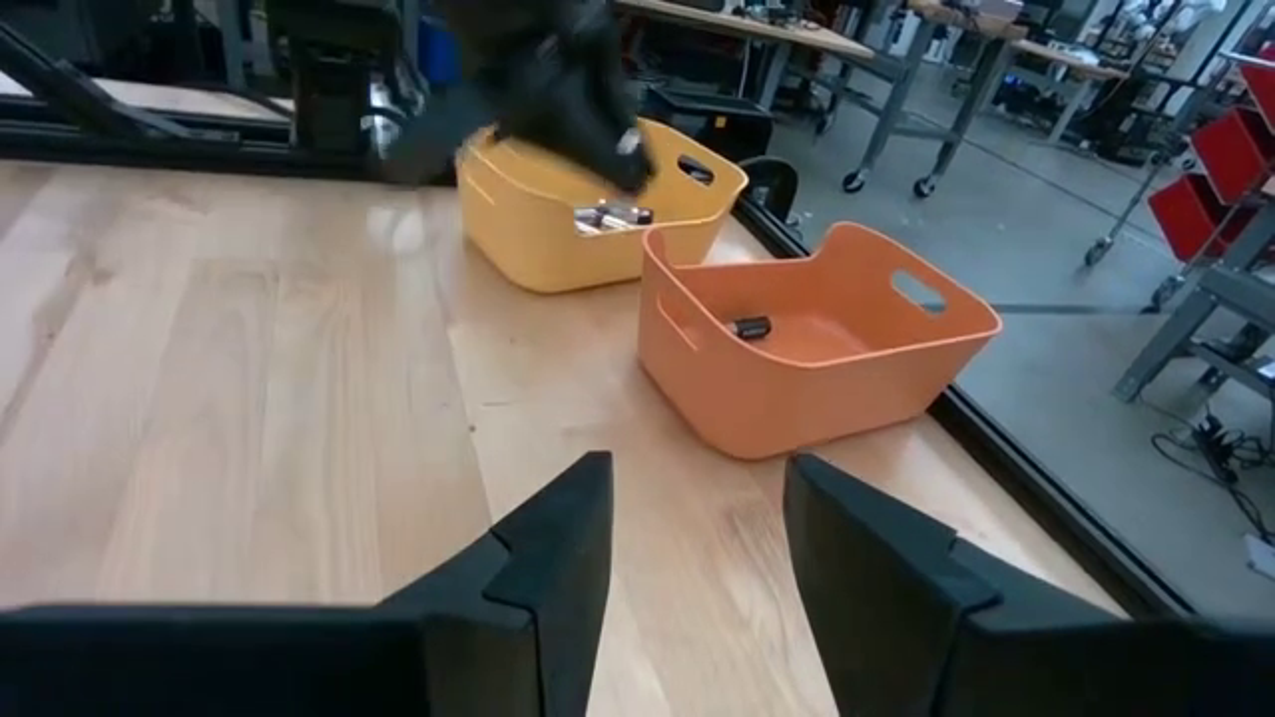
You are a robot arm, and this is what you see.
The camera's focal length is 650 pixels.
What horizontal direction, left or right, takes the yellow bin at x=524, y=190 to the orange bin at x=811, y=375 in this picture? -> right
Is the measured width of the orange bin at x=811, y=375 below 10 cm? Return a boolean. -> False
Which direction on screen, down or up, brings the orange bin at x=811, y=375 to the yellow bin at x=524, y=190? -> up
